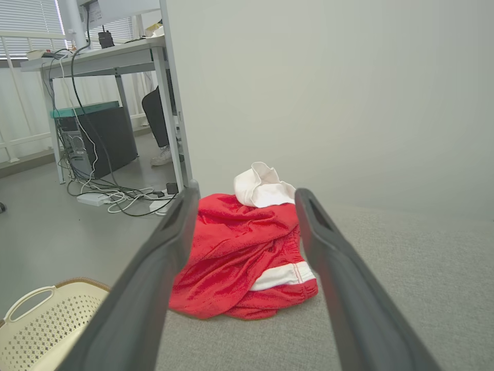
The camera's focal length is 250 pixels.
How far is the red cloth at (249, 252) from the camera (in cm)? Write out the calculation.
True size ≈ 12.2 cm
Edge pixels: (240, 317), (256, 208)
Size in the image = √((256 − 240)² + (317 − 208)²) = 110 px
Distance = focal length × true size / size in the image = 250 × 12.2 / 110 = 27.7 cm
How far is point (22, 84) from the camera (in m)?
2.210
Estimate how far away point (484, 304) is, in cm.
24.5
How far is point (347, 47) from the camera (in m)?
0.631
